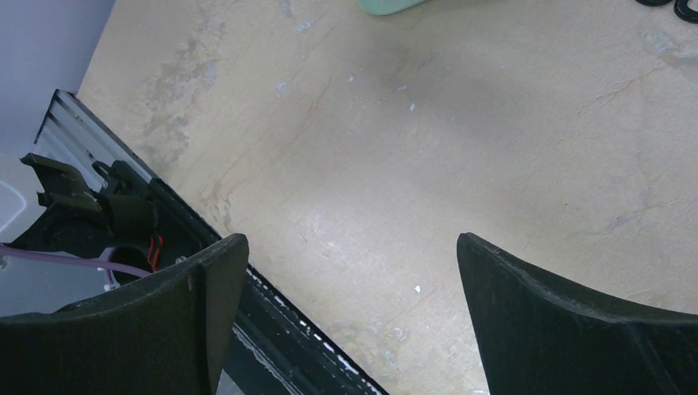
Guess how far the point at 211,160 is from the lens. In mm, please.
About 426 mm.
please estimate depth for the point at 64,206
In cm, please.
32.8 cm, roughly.
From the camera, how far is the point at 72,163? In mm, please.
Close to 528 mm.
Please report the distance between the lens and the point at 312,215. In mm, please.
It's about 367 mm away.
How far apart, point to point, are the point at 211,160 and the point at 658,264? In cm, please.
~43.5 cm
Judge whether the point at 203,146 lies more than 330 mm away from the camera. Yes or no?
yes
